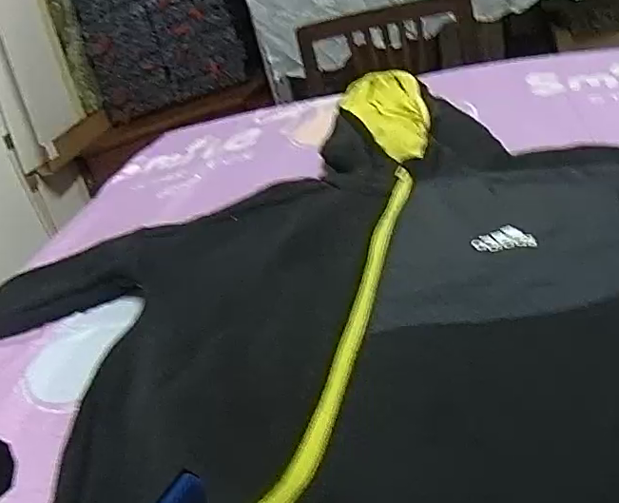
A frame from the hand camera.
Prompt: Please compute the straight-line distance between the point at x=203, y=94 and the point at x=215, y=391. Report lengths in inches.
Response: 55.1 in

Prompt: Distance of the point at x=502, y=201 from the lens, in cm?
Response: 43.0 cm

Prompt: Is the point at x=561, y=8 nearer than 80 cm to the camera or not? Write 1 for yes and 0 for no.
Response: 0

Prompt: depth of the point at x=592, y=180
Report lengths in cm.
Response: 41.0 cm

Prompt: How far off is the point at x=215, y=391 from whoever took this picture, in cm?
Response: 32.6 cm

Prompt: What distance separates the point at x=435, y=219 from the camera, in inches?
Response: 17.1 in

